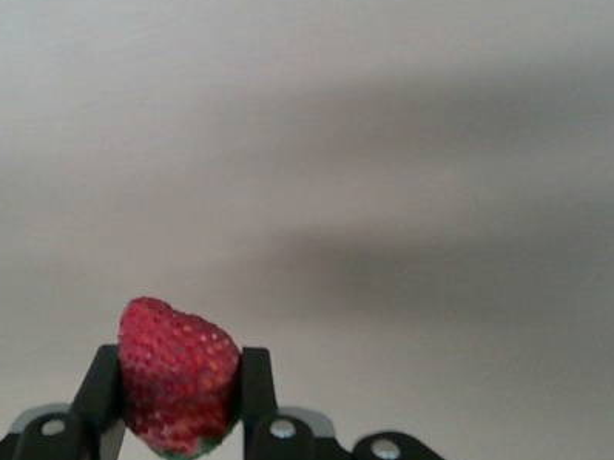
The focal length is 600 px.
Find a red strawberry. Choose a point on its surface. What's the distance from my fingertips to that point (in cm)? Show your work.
Where the fingertips would meet: at (186, 382), depth ≈ 16.4 cm
Red strawberry: at (179, 361), depth ≈ 13.9 cm
Ahead = object depth - fingertip depth = 13.9 - 16.4 = -2.5 cm
Right of the fingertips ≈ 0.0 cm
Down from the fingertips ≈ -1.4 cm
Straight-line distance = √(ahead² + right² + down²) = √((-2.5)² + 0.0² + (-1.4)²) = 2.9 cm
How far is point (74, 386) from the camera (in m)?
0.297
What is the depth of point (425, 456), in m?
0.107
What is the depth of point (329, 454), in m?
0.116
